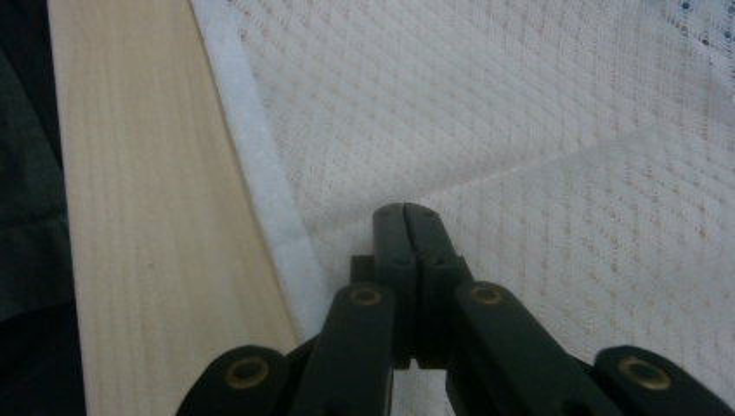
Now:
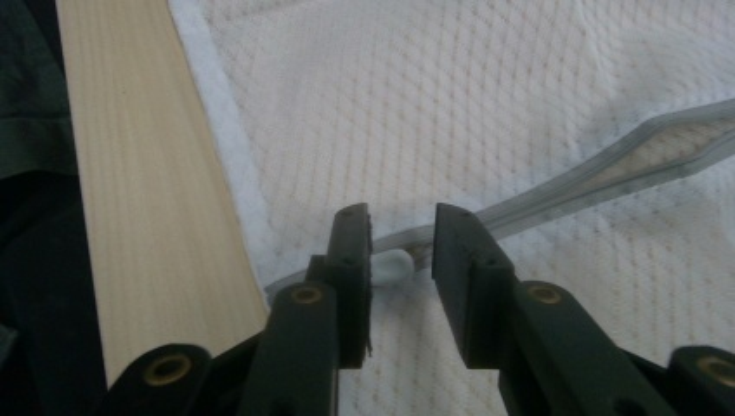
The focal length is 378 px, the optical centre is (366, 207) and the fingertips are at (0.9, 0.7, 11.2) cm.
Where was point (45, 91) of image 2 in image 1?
[33, 182]
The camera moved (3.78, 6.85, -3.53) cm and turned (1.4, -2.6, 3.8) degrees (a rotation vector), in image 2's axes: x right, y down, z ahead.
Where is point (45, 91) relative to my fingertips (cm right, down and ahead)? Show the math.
In image 1: (33, 182)
Lens distortion: small
Without the rotation = (33, 182) rotated by (-1.4, 2.6, -3.8) degrees = (62, 213)
Shift in y = 213 - 91 = 122 px
Pixels from centre = 213 - 207 = 6 px
Depth = (focal length * move down - pixels from centre * move ahead) / shift = (378 * 6.85 - 6 * (-3.53)) / 122 = (2589.3 - (-21.18)) / 122 = 2610.48 / 122 = 21.4 cm
Right of the camera ≈ -18.4 cm
Down from the camera ≈ -6.7 cm
Offset = (right, down, depth) - fingertips = (-18.4, -6.7, 21.4) - (0.9, 0.7, 11.2) = (-19.3, -7.4, 10.2) cm
Would closing now pinch that exact spot? no
